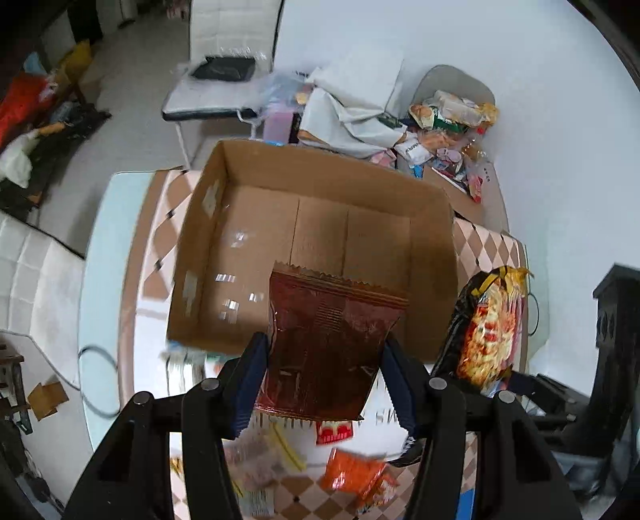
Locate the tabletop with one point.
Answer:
(483, 248)

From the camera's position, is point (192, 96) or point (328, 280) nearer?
point (328, 280)

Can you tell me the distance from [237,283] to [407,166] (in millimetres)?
740

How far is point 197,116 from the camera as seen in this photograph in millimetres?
657

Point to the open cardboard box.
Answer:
(256,224)

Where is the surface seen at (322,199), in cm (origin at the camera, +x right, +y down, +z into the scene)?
(-0.2, -10.9, 35.9)

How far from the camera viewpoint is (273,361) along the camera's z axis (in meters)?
0.110

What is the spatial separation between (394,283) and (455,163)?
0.701 metres

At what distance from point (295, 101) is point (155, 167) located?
834 mm

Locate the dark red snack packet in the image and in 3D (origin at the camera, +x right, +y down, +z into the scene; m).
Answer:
(327, 348), at (0.002, 0.035, 0.110)

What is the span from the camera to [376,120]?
744 millimetres

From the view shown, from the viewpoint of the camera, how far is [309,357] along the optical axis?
0.362 ft

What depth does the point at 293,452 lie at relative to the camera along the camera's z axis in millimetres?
283

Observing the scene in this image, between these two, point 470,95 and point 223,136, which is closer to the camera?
point 470,95

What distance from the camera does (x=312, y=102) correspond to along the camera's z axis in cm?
63.6

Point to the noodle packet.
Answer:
[489,328]

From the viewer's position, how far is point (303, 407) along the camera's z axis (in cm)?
11.6

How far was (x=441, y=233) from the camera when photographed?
31.6 cm

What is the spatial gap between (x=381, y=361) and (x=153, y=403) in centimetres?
10.1

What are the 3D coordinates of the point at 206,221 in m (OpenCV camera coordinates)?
(-0.142, -0.061, 0.269)

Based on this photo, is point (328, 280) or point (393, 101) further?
point (393, 101)
